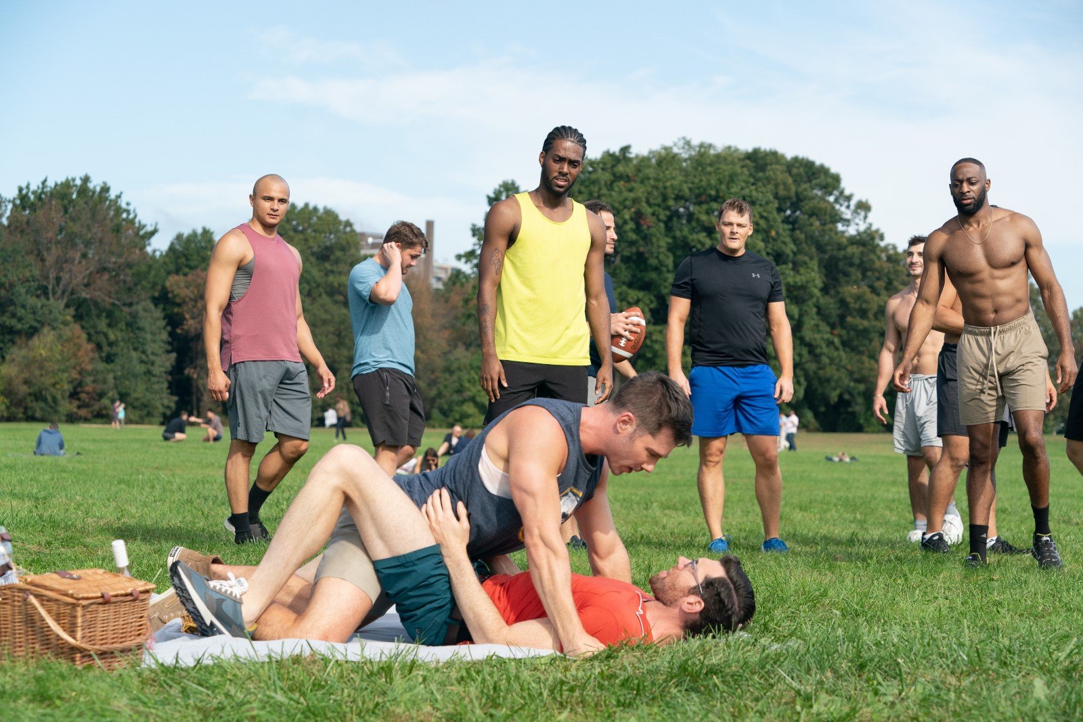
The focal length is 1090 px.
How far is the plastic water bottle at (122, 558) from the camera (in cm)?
425.0
